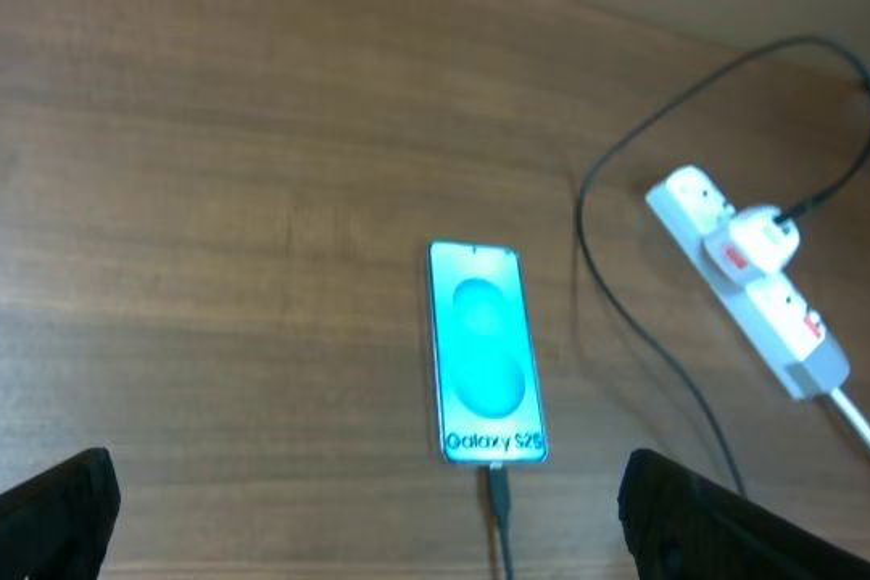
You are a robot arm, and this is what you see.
> Is the gripper currently to the right of the white plug block at (772, 313), so that it must move left?
nope
> How close are the fingertips to the phone, distance-wise?
roughly 9.9 inches
> Would the hand remain short of the white plug block at (772, 313) following a 5 inches forward move along its axis?
yep
